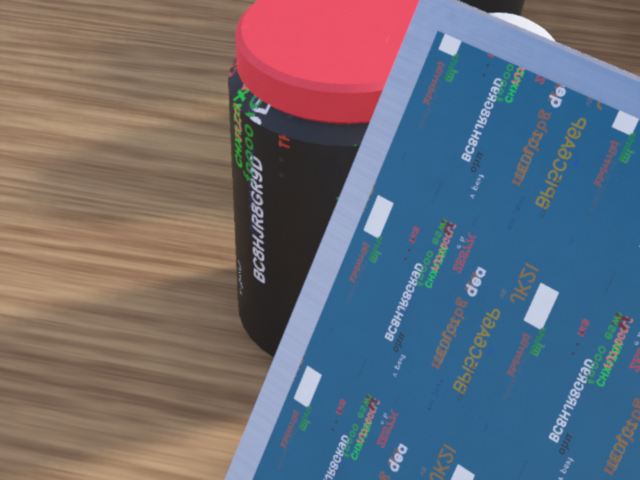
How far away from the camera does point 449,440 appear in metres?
0.325

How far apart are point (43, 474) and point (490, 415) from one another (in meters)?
0.186

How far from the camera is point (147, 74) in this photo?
633 mm

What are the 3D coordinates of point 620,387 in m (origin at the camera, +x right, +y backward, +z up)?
(0.072, -0.299, -0.036)

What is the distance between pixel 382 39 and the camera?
1.342 feet

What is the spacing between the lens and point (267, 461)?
0.357 meters

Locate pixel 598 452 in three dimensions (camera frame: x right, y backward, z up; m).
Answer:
(0.068, -0.302, -0.052)

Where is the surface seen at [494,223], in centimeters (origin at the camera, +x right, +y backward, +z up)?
(4.5, -31.8, 0.4)

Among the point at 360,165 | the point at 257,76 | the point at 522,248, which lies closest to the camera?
the point at 522,248

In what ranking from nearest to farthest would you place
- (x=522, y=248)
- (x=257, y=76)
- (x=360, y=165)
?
(x=522, y=248) → (x=360, y=165) → (x=257, y=76)

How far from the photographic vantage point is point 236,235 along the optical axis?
46.0 cm

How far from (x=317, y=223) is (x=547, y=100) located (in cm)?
12.6

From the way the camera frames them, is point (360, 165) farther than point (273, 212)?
No

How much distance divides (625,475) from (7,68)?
435 millimetres

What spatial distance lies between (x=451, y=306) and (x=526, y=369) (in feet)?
0.086

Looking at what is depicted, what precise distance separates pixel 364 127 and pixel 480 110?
0.269ft

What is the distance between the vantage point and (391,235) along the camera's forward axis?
0.335 m

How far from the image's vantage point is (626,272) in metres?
0.299

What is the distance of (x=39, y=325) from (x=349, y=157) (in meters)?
0.163

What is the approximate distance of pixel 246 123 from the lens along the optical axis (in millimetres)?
412

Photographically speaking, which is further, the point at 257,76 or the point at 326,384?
the point at 257,76

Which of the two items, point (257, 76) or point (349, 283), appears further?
point (257, 76)

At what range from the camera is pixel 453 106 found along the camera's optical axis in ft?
1.067
